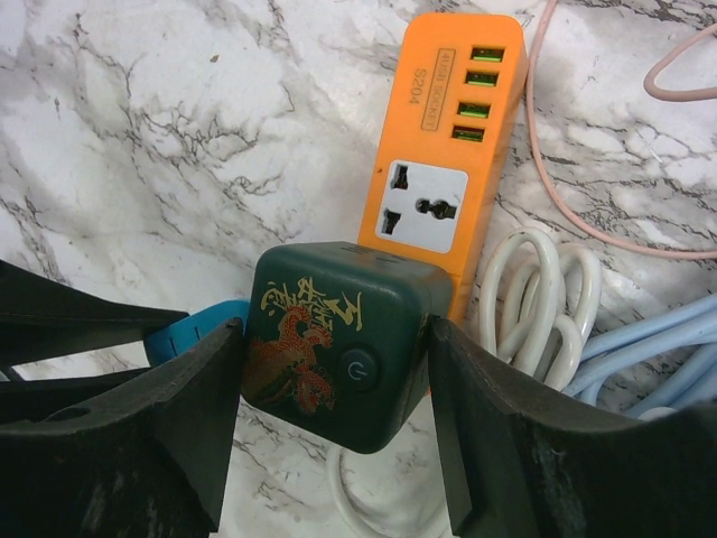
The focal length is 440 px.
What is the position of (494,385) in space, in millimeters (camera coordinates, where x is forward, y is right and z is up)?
(89, 27, -23)

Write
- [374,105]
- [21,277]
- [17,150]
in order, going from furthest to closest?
[17,150] → [374,105] → [21,277]

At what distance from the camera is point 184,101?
249 millimetres

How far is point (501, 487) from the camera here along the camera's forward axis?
8.0 cm

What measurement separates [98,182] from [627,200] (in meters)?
0.291

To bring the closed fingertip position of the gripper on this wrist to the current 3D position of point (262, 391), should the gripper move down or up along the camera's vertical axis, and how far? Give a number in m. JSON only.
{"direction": "down", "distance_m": 0.020}

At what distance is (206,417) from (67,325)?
0.180 feet

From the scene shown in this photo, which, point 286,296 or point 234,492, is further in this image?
point 234,492

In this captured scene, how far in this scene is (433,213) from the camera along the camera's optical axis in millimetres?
177

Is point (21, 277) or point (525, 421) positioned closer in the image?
point (525, 421)

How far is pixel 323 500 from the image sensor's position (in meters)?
0.239

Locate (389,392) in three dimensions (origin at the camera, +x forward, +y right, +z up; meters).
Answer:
(0.128, 0.008, -0.035)

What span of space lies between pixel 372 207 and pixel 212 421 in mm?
108

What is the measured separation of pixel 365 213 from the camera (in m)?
0.187

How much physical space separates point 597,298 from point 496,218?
59 millimetres

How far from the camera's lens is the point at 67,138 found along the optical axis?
0.273 metres

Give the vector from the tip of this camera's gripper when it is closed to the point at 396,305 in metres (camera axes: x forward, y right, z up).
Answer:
(-0.025, 0.015, 0.010)

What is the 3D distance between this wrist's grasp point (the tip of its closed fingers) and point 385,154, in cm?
7.7

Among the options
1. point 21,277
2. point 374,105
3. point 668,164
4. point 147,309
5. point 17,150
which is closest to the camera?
point 21,277

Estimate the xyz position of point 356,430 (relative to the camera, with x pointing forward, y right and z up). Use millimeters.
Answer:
(134, -2, -48)

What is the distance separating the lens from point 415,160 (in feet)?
0.578

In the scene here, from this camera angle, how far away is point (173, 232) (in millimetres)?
256

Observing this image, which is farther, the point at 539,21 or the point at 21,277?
the point at 539,21

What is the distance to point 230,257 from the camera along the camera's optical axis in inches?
9.69

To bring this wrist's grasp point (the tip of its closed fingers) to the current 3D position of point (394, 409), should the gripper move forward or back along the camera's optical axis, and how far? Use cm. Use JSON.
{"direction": "back", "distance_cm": 1.9}

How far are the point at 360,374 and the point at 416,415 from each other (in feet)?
0.348

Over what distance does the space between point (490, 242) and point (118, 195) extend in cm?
21.9
